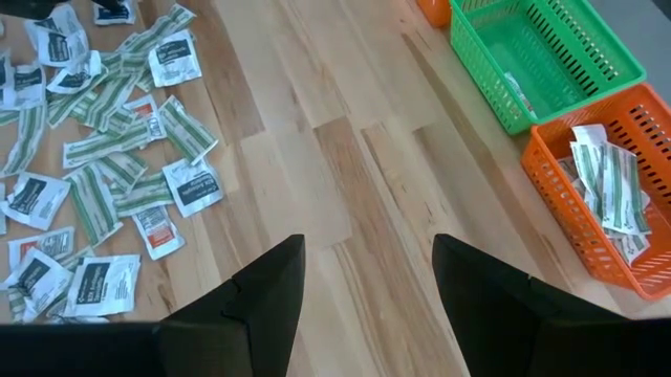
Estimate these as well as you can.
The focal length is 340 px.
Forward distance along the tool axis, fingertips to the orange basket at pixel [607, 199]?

That'd be 0.165 m.

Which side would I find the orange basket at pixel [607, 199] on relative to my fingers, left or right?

Right, as far as I can tell.

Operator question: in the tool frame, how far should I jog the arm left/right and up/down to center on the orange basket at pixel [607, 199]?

You'd move 0.211 m to the right and 0.052 m down.

